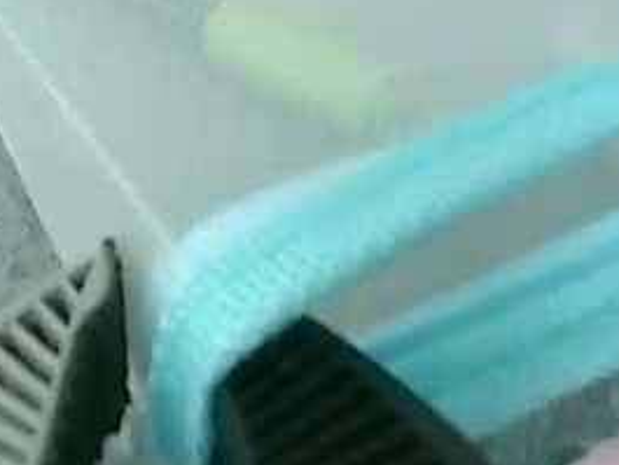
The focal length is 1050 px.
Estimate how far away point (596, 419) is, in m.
0.18
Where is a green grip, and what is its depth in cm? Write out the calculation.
Location: (293, 57)
Edge pixels: (208, 21), (390, 101)
Size in the image = sqrt((390 - 208)^2 + (101 - 21)^2) = 199 px
True size ≈ 3.9 cm
Depth = focal length * true size / size in the image = 1050 * 3.9 / 199 = 20.6 cm
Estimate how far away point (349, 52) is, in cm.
19.9
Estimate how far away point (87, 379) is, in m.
0.10
